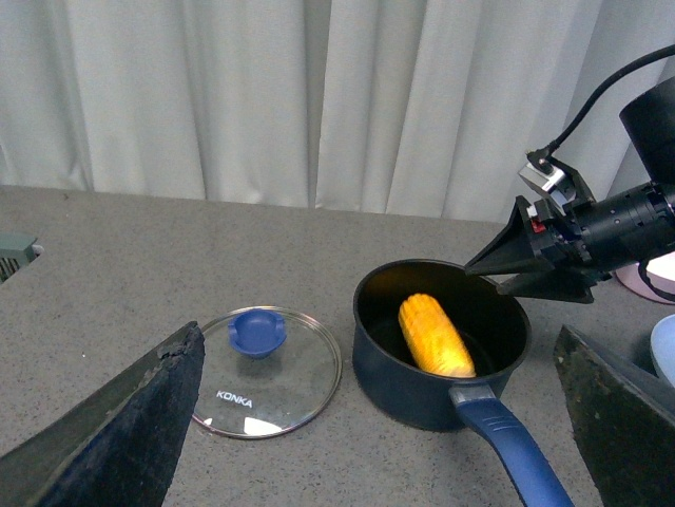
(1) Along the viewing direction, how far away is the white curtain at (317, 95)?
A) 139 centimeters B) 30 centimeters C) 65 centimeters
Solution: C
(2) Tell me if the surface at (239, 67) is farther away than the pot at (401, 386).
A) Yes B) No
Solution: A
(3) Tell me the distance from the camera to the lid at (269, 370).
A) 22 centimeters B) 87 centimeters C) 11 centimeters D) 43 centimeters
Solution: D
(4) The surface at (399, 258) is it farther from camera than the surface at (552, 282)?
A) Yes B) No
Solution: A
